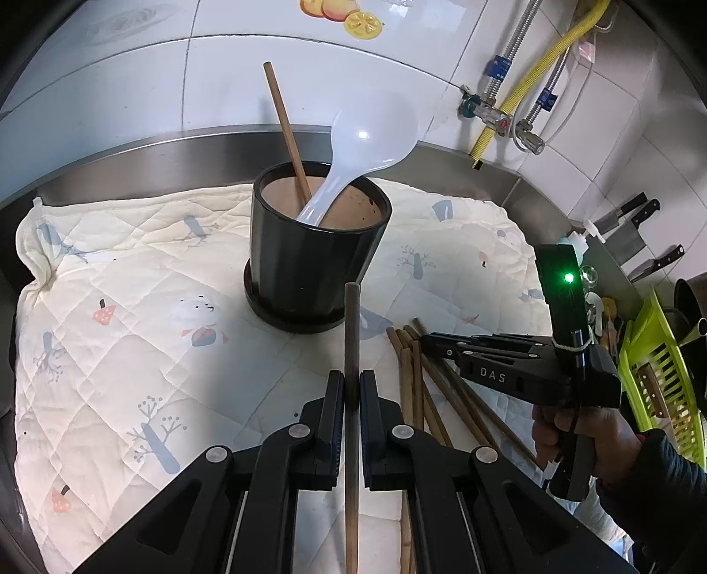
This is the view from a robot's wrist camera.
The distance between the lens and point (234, 473) is 6.5 centimeters.
The photo places the quilted cloth at (132, 353) at a depth of 17.1 centimeters.
The black pot at (309, 261) sits 17.4 centimeters from the camera.
